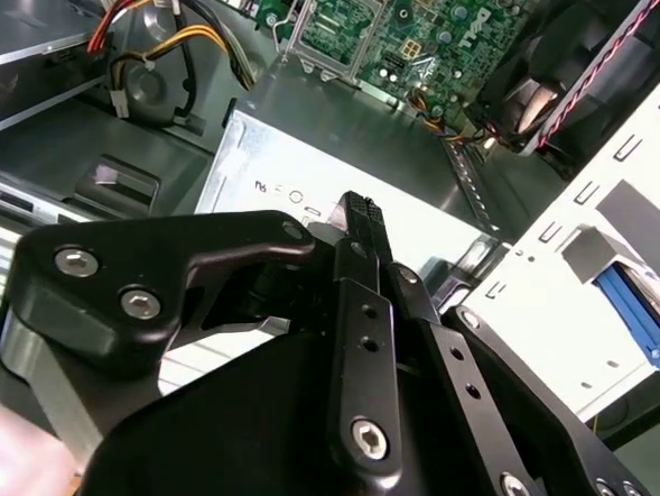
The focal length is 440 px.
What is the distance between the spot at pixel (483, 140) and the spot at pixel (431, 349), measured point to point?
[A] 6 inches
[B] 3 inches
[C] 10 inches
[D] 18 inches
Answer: C
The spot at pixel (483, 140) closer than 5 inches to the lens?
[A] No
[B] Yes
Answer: A
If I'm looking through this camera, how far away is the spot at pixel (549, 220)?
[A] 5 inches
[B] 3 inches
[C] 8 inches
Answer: C
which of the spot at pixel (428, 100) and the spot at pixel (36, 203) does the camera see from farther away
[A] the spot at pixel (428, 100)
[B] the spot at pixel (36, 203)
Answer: A
